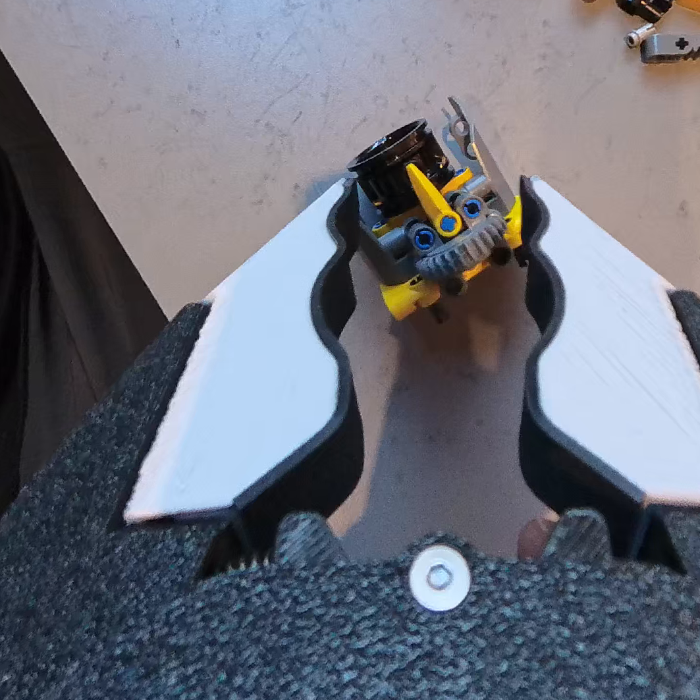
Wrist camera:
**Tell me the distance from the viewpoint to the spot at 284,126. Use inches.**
Depth: 7.5 inches.

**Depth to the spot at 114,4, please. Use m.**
Estimated at 0.197 meters.

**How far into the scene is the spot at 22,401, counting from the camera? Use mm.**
The spot at 22,401 sits about 300 millimeters away.

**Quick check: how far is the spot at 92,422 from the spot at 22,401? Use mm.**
Roughly 248 millimeters.

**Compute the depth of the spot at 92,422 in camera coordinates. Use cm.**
8.2 centimeters.

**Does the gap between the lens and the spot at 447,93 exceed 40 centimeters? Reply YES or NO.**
NO.

